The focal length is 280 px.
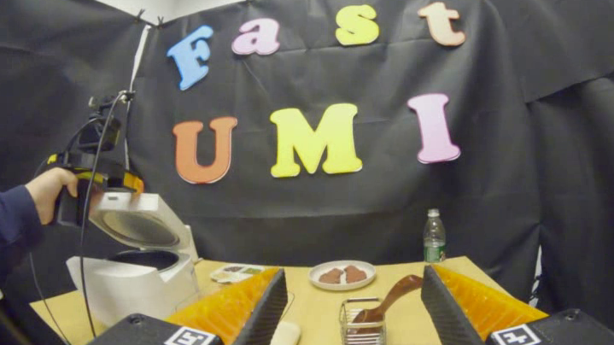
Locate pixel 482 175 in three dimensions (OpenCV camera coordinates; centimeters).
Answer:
(56.2, 1.5, 75.7)

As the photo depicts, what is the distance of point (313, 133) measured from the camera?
889 mm

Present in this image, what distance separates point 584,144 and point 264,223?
3.935 ft

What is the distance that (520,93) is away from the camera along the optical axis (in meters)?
0.73

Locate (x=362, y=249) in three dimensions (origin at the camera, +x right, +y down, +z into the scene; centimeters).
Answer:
(17.2, 28.3, 83.6)

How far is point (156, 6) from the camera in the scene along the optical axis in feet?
2.69

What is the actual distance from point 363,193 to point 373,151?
156 mm

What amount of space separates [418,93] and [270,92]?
0.50 meters

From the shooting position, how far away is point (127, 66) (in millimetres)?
775

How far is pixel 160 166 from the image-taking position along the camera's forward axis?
844 mm

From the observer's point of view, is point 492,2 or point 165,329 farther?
point 492,2

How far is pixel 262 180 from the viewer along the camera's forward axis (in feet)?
2.87

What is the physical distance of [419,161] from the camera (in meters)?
0.81

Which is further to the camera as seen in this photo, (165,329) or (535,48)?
(535,48)

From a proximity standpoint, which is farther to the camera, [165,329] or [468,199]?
[468,199]

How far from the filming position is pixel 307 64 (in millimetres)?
898

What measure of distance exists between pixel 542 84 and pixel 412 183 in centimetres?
67.8
